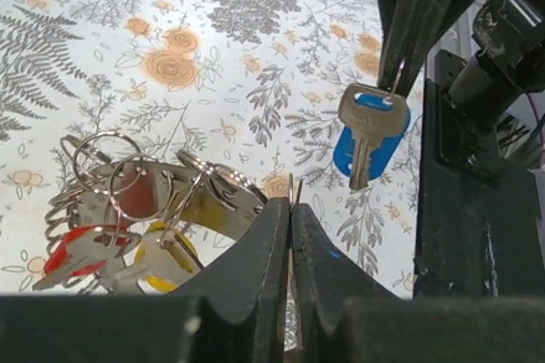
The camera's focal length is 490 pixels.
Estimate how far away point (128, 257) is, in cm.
17.1
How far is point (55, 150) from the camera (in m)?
0.32
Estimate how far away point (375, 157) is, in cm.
18.5
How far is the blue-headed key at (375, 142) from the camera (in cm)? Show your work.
True size ≈ 2.2 cm
Opposite edges: (342, 131), (396, 149)
Apparent size = √((396 − 342)² + (149 − 131)²) = 57 px
Depth = focal length × true size ÷ apparent size = 490 × 2.2 ÷ 57 = 18.9 cm
